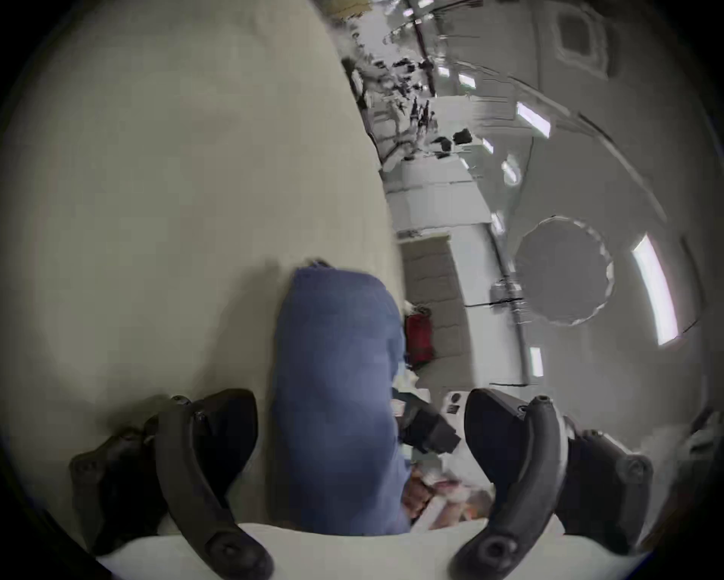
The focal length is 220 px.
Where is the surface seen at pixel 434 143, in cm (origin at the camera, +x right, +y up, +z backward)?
(81.7, 165.3, -197.5)

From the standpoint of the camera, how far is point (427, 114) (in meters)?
1.673

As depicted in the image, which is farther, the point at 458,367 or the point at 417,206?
the point at 417,206

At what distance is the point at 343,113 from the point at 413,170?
12.412ft

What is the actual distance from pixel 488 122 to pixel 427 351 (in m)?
6.481

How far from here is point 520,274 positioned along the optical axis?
4.488 feet

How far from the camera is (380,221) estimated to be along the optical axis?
0.621 metres

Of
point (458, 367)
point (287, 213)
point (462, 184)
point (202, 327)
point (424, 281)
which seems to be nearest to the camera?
point (202, 327)

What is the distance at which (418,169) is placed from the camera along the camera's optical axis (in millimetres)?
3492

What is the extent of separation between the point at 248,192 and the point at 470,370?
1.158 metres

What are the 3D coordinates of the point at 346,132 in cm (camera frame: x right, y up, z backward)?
(-3.0, 31.3, -35.4)

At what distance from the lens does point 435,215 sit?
113.69 inches

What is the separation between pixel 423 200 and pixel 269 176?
11.244 ft

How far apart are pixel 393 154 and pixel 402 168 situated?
60.50 inches

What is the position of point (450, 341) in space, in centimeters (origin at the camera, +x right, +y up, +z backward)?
(46.1, -26.8, -104.0)

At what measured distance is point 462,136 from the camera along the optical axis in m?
1.982

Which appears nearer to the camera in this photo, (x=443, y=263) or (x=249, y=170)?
(x=249, y=170)

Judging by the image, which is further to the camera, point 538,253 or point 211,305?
point 538,253

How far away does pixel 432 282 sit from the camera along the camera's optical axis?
1221 millimetres

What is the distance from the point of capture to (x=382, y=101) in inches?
133.23

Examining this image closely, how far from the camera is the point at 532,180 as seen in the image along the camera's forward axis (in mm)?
5010

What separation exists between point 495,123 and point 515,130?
28.02 inches

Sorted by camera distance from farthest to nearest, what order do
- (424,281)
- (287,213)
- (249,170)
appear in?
(424,281) > (287,213) > (249,170)
